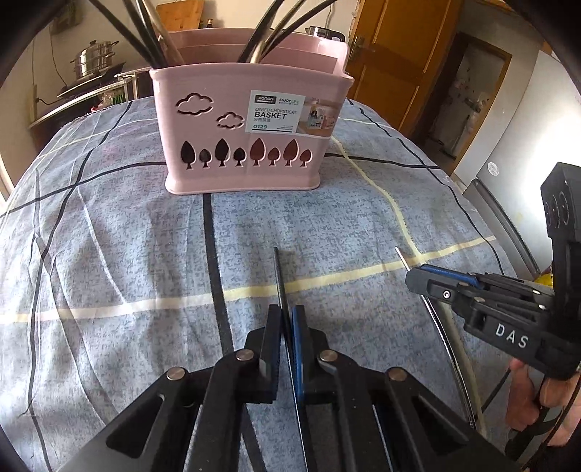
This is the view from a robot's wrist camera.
Quick check: how far is the spot at (x=166, y=419) from the pink chopstick basket at pixel (x=251, y=134)? Answer: Around 17.4 cm, point to point.
Let me know the depth of the black chopstick at pixel (x=277, y=272). Answer: 14.4 cm or so.
Which is nearer to the camera, would you say: the pink chopstick basket at pixel (x=251, y=134) or the spot at (x=364, y=216)? Answer: Should be the pink chopstick basket at pixel (x=251, y=134).
Taking depth into account, what's the distance between the spot at (x=468, y=260) and the black chopstick at pixel (x=277, y=272)? Answer: Somewhere around 21.7 cm.
